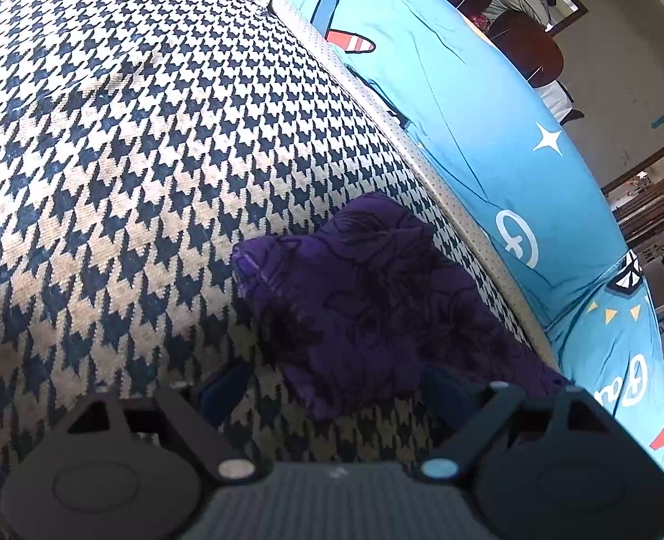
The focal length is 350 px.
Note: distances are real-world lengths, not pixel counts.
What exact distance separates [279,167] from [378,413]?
0.598ft

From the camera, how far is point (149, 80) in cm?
19.7

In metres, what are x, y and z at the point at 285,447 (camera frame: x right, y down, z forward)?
(-0.024, 0.089, 0.157)

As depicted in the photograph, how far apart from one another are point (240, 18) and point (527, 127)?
35.7 centimetres

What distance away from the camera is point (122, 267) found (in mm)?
144

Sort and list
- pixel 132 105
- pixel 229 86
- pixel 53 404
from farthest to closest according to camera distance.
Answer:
1. pixel 229 86
2. pixel 132 105
3. pixel 53 404

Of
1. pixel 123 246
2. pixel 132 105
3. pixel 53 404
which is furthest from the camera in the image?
pixel 132 105

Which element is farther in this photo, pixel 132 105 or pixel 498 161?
pixel 498 161

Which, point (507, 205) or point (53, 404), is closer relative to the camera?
point (53, 404)

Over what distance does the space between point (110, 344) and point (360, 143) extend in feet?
0.92

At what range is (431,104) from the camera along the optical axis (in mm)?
374

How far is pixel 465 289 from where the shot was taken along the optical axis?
0.23m

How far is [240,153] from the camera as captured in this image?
0.742 ft

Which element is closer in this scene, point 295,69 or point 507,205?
point 295,69

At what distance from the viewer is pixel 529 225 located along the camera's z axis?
0.36 meters

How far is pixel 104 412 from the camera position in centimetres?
7.4

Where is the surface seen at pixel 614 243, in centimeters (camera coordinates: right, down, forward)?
(35.5, -3.9, 32.6)

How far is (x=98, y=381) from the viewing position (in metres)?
0.12

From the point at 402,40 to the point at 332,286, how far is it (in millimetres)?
363

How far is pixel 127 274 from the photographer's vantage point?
14.5 centimetres

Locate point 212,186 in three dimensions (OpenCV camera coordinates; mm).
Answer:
(-74, -52, 200)

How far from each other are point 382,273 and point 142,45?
259 mm

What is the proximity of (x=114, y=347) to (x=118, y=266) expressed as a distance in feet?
0.13
